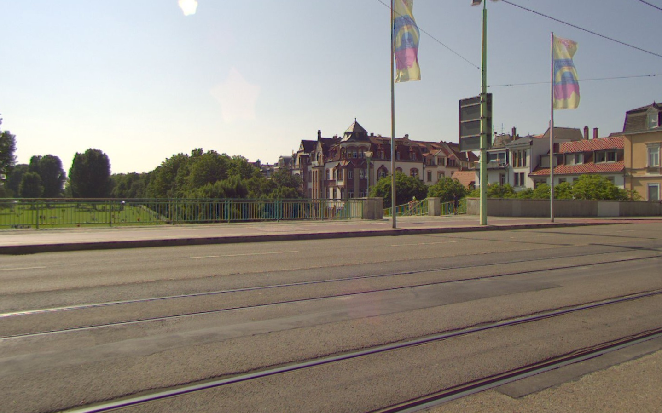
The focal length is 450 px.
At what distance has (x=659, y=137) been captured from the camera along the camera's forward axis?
47.6 m

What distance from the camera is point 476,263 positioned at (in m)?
9.24

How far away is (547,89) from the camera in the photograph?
24.9 metres

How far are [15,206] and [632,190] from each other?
47.0 meters

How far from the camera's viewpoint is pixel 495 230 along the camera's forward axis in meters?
18.6

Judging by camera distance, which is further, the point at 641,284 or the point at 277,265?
the point at 277,265

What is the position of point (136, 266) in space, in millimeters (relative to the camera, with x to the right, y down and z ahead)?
(-3848, 1130, 8840)

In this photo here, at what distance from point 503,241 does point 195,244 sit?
30.4 ft

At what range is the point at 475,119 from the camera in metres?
22.6

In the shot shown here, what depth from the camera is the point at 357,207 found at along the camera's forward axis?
25872mm

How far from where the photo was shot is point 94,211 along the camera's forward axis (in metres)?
17.2

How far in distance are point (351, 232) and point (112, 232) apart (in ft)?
27.2

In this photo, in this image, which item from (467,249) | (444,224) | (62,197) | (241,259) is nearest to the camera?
(241,259)

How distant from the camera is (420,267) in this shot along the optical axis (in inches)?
333

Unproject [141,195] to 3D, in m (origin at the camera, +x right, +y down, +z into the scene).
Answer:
(-7.71, -0.44, 18.12)

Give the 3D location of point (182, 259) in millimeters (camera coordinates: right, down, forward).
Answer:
(-3182, 1096, 9648)

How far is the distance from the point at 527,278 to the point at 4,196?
55.4ft

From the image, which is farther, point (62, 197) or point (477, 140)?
point (477, 140)

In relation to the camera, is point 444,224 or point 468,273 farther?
point 444,224

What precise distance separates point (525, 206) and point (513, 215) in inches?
186

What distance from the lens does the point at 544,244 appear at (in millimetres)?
12453

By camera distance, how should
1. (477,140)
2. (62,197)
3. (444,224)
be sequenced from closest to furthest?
(62,197) → (444,224) → (477,140)

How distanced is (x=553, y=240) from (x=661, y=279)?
692cm
